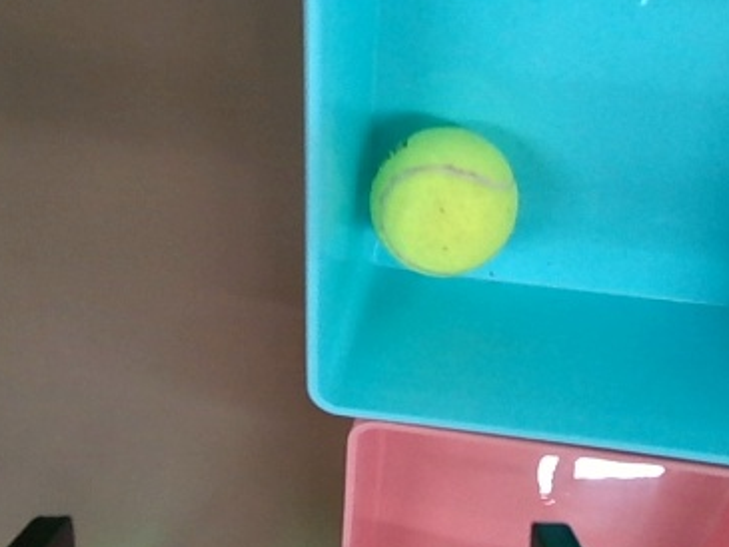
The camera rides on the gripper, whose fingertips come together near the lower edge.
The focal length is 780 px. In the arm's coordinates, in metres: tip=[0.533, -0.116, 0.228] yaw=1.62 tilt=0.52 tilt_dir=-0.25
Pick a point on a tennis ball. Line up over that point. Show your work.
Tennis ball: at (442, 196)
Going straight down, the gripper lands at: (403, 142)
Gap right in the picture ≈ 0.017 m
Gap up in the picture ≈ -0.015 m
Picture right, in the arm's axes = (cos(yaw), sin(yaw)) = (cos(1.62), sin(1.62)) = (-0.049, 0.999)
Picture up, in the arm's axes = (-sin(yaw), cos(yaw)) = (-0.999, -0.049)
Move = gap right × picture right + gap up × picture up = 0.017 × (-0.049, 0.999) + (-0.015) × (-0.999, -0.049) = (0.014, 0.018) m
Goal = tip + move = (0.533, -0.116) + (0.014, 0.018) = (0.547, -0.098) m
Distance to move = √(0.014² + 0.018²) = 0.023 m
Already lined up (within 0.02 m)? 0.023 ≥ 0.02, so no
